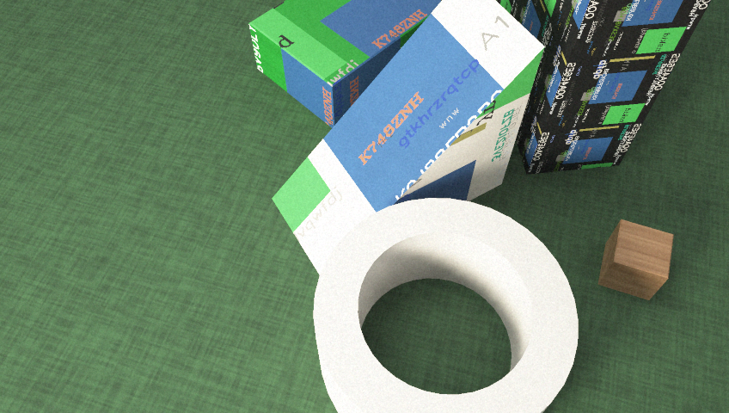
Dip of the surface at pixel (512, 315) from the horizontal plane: 90°
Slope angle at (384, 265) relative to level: 90°
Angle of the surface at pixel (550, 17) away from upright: 0°
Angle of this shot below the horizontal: 57°
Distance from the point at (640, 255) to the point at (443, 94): 126 millimeters
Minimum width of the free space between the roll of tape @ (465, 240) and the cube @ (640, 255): 37 millimeters
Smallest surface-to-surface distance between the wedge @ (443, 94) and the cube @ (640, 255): 66 millimeters
